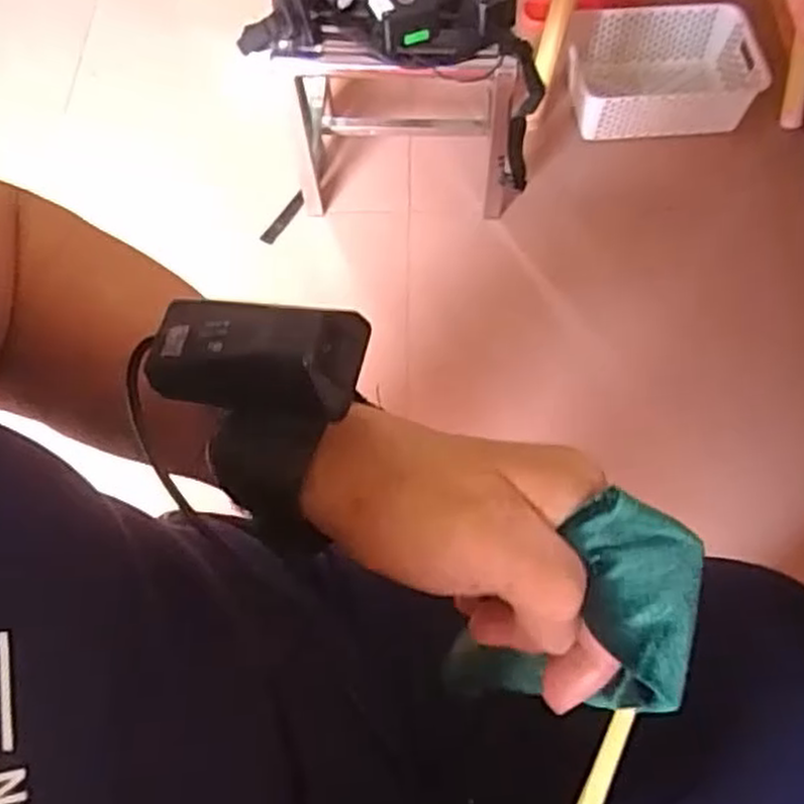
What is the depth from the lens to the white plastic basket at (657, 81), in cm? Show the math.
Edge pixels: (568, 78), (768, 67)
Actual span parallel to the image plane: about 34.6 cm
Span in the image = sqrt((768 - 568)^2 + (78 - 67)^2) = 200 px
Focal length: about 770 px
Distance from the camera = focal length * actual span / span in the image = 770 * 34.6 / 200 = 133.2 cm
